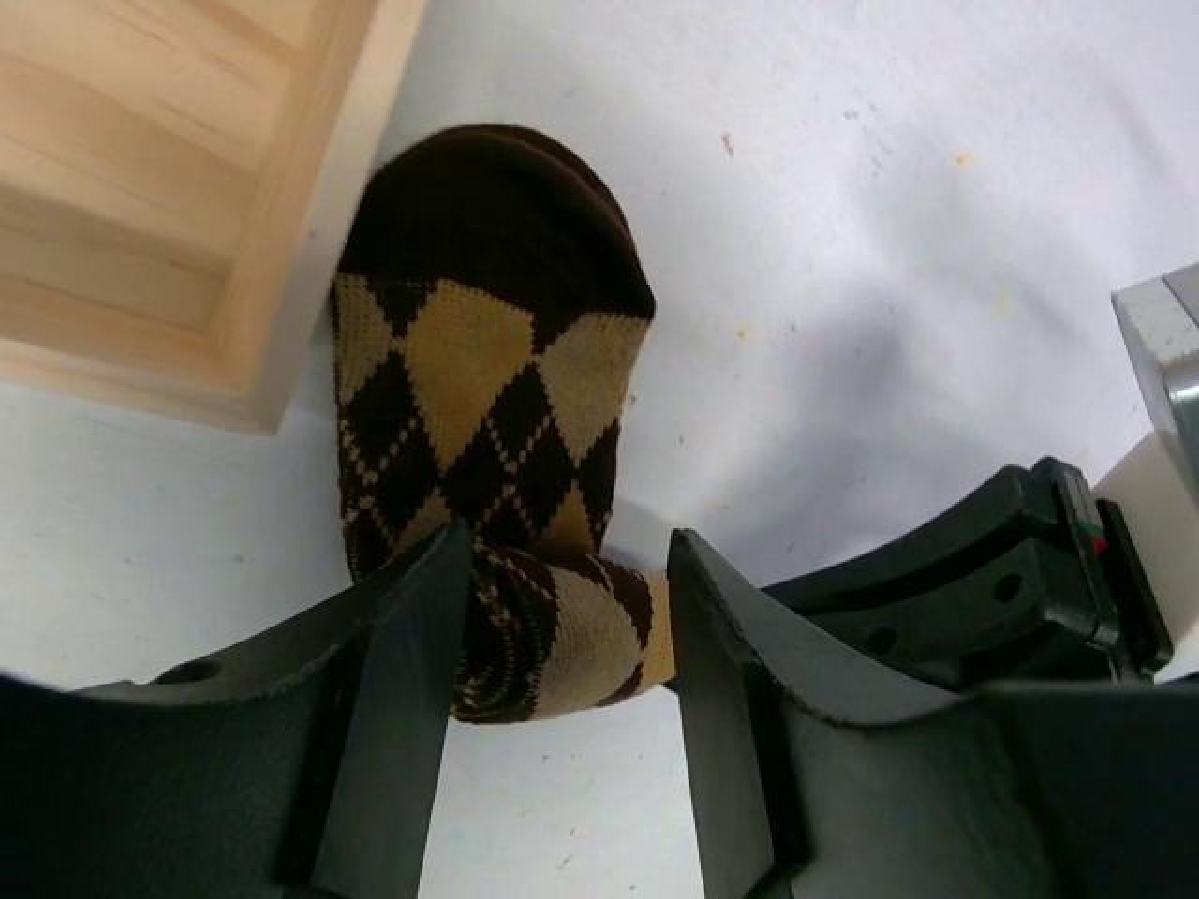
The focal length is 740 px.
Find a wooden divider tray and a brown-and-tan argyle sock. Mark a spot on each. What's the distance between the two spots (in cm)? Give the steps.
Wooden divider tray: at (190, 141), depth ≈ 13.6 cm
Brown-and-tan argyle sock: at (493, 300), depth ≈ 17.1 cm
Gap across the image ≈ 5.7 cm
Depth gap = 17.1 - 13.6 = 3.5 cm
Straight-line distance = √(gap across the image² + depth gap²) = √(5.7² + 3.5²) = 6.7 cm
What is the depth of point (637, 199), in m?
0.194
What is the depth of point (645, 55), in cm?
18.1
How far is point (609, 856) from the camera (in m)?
0.288
